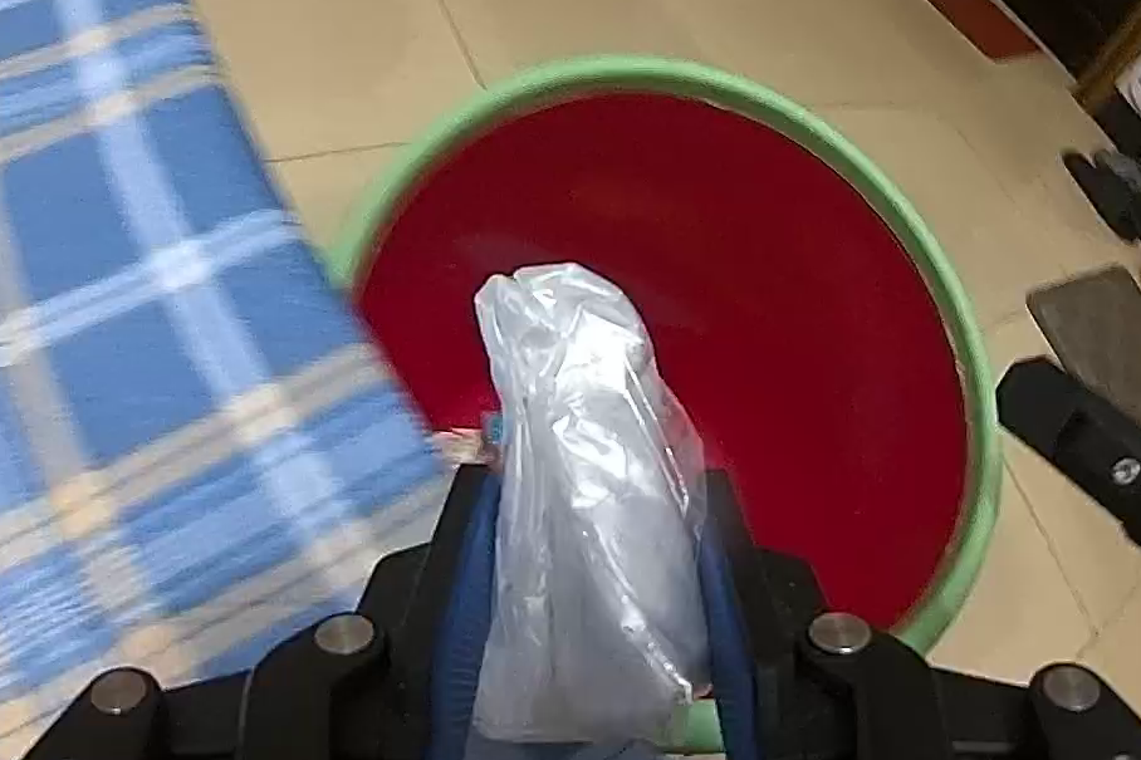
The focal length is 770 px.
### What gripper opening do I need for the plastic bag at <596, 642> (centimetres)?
approx. 2.9 centimetres

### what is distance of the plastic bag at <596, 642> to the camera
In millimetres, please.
approx. 98 millimetres

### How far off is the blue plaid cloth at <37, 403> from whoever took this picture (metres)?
approx. 0.140 metres

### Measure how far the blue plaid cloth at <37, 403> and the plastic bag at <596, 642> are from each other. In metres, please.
approx. 0.137 metres

